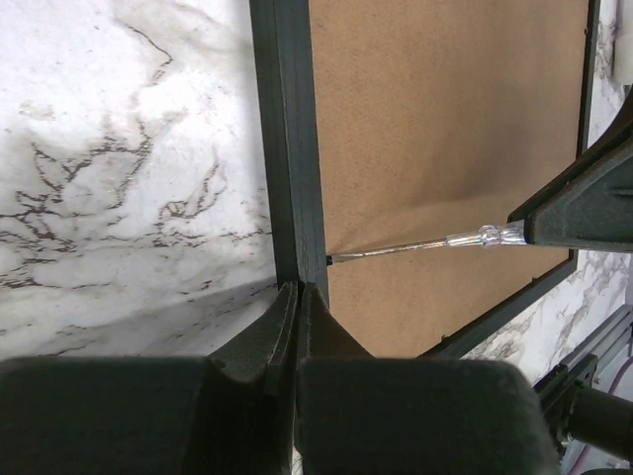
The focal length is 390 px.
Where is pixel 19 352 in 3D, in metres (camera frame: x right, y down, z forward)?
(-0.083, 0.030, 0.105)

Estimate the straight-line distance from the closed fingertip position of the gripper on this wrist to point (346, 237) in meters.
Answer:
0.035

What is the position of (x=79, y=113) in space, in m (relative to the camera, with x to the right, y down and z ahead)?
(-0.067, -0.036, 0.107)

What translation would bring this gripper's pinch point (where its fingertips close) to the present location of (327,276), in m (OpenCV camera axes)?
(0.010, -0.005, 0.011)

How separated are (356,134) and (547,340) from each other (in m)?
0.345

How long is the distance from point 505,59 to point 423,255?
14.7cm

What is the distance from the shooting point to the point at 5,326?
0.336ft

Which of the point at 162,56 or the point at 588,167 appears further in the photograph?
the point at 588,167

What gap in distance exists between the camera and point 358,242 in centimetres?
17.6

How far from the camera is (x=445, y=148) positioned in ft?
0.704

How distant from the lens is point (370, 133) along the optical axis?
0.572ft

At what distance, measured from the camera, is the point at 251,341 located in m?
0.088

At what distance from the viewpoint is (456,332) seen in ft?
0.823

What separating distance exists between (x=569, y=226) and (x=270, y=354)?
13.6 cm

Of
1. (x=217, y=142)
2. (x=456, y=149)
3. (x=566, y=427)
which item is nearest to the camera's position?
(x=217, y=142)

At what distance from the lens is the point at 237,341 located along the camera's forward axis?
8.8 cm

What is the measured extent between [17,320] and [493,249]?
0.266 metres

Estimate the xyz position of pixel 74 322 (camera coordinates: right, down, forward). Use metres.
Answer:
(-0.072, 0.024, 0.113)

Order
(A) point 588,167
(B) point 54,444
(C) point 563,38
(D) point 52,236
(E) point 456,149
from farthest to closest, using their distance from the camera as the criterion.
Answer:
(C) point 563,38 → (E) point 456,149 → (A) point 588,167 → (D) point 52,236 → (B) point 54,444

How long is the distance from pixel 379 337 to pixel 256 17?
151mm

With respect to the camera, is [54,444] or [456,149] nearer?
[54,444]

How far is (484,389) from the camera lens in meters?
0.032

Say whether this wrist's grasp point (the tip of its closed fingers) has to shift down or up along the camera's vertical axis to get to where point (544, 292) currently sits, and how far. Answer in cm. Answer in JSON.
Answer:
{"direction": "down", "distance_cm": 2.6}

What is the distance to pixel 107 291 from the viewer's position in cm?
11.8

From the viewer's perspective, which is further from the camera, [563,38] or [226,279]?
[563,38]

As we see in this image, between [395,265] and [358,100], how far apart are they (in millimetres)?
82

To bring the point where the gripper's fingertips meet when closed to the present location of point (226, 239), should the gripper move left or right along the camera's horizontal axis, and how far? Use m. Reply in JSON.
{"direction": "left", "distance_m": 0.028}
